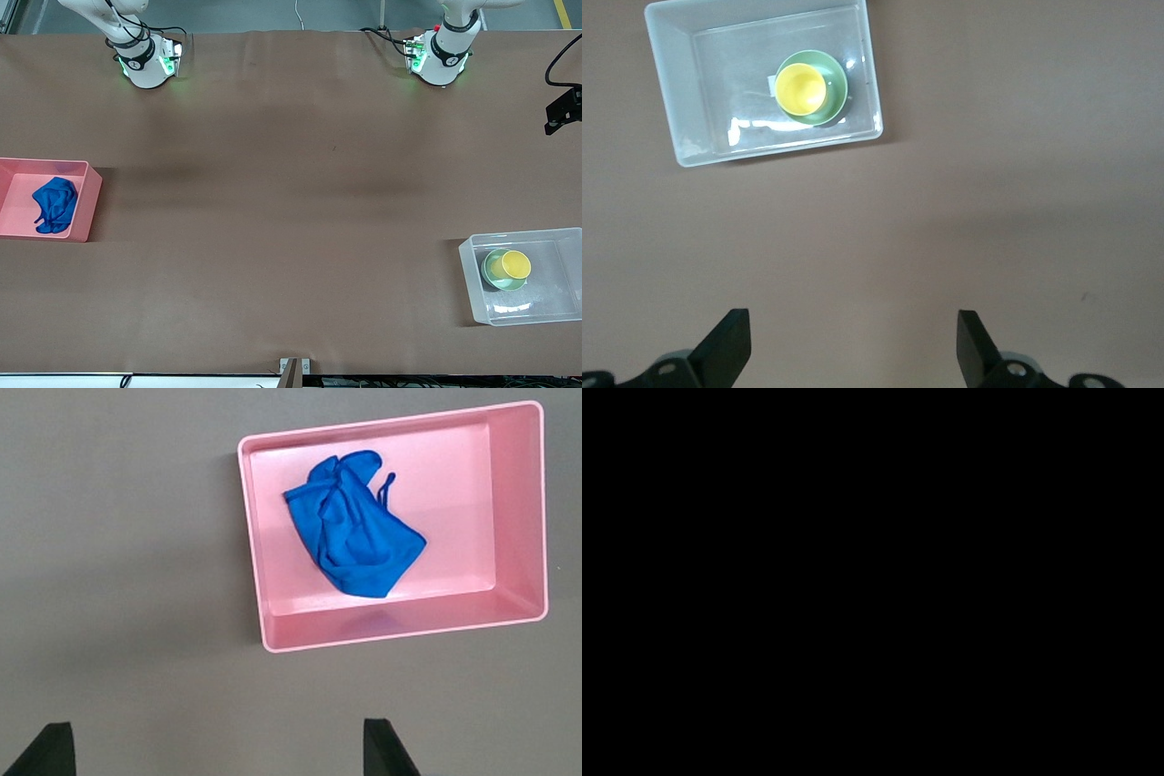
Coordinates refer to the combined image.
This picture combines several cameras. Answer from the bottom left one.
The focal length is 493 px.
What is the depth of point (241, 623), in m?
0.65
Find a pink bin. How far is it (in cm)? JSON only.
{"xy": [477, 498], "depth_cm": 62.1}
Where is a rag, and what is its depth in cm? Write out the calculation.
Location: (350, 525)
Edges: (325, 459), (387, 592)
Size in pixels = sqrt((387 - 325)**2 + (592 - 459)**2) = 147 px
Actual size ~ 18.5 cm
Depth = focal length * actual size / size in pixels = 493 * 18.5 / 147 = 62.0 cm
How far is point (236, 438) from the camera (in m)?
0.61
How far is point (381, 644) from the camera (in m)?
0.66
